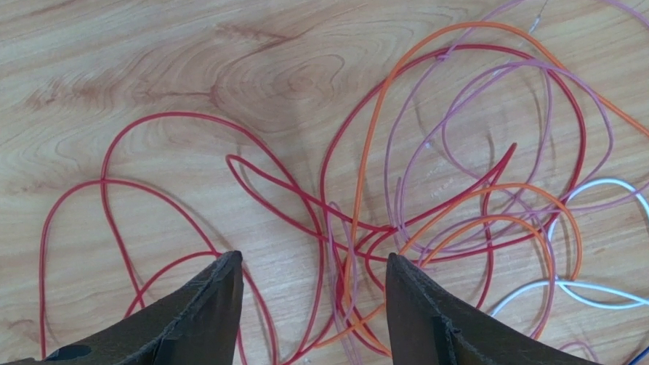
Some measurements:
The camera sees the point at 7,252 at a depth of 23.4 cm.
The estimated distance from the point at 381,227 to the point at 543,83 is 9.8 cm.
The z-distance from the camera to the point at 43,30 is 21.8 cm.
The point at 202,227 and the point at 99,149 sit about 6.1 cm from each other.
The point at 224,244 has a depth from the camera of 23.0 cm.
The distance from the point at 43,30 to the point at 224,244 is 13.0 cm.
